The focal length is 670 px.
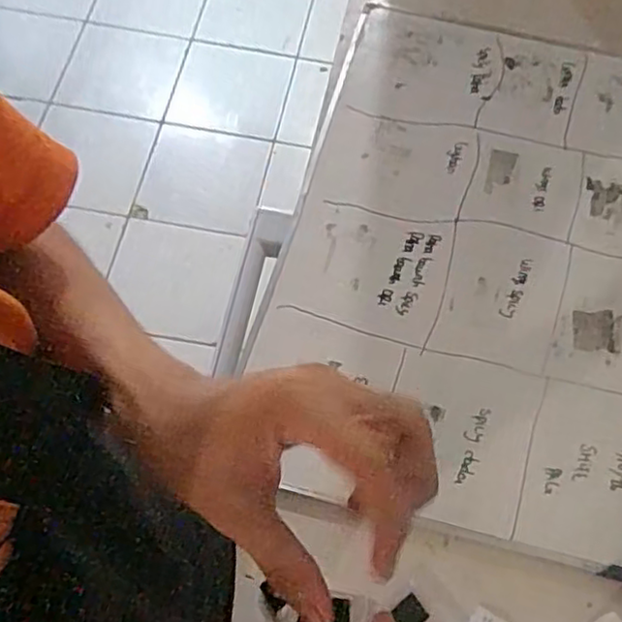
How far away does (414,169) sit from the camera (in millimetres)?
723

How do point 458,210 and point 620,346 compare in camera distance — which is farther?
point 458,210

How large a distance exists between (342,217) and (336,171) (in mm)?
58

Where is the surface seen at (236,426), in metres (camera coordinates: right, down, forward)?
(-0.032, 0.050, 0.290)

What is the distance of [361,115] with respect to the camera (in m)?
0.750

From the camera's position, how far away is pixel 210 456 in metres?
0.290

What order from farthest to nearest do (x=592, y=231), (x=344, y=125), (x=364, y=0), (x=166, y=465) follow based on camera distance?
(x=364, y=0)
(x=344, y=125)
(x=592, y=231)
(x=166, y=465)

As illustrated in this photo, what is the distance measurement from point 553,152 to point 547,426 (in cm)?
30.6

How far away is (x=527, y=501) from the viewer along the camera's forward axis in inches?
22.18

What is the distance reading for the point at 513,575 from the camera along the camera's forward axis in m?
0.540

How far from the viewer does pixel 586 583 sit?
533mm

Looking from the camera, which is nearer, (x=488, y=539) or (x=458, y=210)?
(x=488, y=539)

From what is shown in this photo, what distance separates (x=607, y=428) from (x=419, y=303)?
20.9cm

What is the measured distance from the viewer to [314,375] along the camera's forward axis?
0.293 metres

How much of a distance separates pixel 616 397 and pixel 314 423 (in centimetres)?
42.2

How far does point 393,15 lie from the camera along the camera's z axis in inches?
31.75

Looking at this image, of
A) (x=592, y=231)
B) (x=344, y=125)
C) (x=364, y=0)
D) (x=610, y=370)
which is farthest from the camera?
(x=364, y=0)

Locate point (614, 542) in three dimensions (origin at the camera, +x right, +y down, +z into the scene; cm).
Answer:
(26.0, 19.7, 54.4)

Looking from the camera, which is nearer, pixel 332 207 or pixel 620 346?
pixel 620 346

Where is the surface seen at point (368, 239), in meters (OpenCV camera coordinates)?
(0.059, -0.072, 0.691)

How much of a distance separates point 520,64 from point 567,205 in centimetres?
18.7

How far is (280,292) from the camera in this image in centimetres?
66.9

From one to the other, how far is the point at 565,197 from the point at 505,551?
0.370 meters
